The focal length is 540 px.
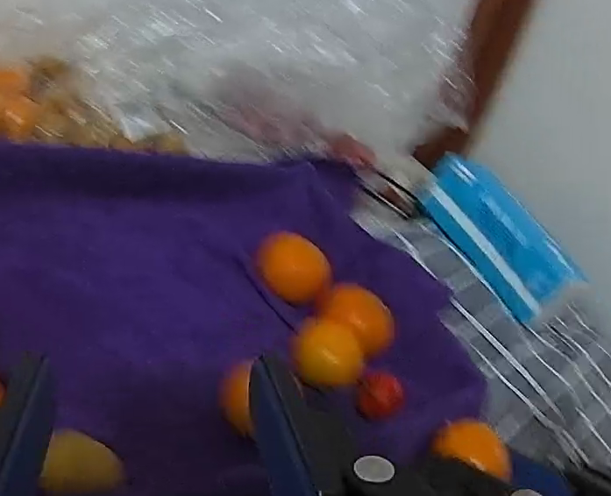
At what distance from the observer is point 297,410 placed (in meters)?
0.099

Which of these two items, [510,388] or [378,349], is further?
[510,388]

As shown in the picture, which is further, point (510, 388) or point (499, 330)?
point (499, 330)

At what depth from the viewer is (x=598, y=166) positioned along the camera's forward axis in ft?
1.966

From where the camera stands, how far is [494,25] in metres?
0.657

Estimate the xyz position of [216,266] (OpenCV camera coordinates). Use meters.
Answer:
(-0.050, 0.011, 0.304)

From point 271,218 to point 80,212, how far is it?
0.125 meters

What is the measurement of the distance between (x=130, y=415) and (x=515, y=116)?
0.650 meters

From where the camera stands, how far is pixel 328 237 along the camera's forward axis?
1.157ft

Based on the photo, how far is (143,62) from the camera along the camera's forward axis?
348 millimetres

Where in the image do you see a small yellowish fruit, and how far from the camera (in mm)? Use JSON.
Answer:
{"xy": [79, 464], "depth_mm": 150}

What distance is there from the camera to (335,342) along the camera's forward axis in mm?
255

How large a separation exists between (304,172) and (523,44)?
0.472m

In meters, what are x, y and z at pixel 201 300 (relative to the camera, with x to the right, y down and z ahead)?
(-0.054, 0.027, 0.277)

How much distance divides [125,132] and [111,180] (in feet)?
0.210

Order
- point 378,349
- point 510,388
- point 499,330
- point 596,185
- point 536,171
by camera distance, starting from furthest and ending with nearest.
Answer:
point 536,171
point 596,185
point 499,330
point 510,388
point 378,349

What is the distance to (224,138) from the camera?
40.3 centimetres

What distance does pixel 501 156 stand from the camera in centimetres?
70.5

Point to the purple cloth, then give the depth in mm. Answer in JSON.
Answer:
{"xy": [127, 253], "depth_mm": 279}
